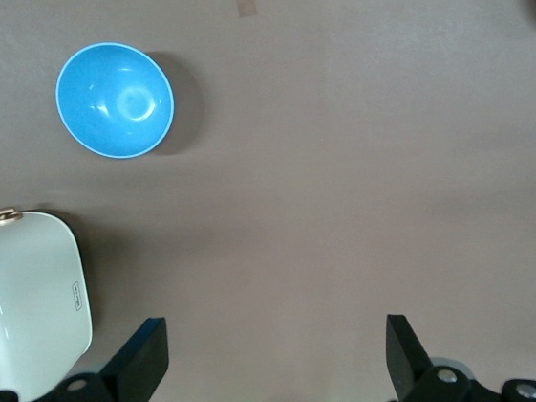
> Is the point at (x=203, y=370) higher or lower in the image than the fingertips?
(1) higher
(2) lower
2
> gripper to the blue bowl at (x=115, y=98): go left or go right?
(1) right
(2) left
2
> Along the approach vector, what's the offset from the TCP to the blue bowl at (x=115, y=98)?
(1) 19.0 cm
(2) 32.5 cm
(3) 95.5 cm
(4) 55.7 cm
2
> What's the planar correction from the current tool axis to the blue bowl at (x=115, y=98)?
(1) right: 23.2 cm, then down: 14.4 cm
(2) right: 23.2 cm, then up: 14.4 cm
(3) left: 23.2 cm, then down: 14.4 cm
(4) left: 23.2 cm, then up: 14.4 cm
4
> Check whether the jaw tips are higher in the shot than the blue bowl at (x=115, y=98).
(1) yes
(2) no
2
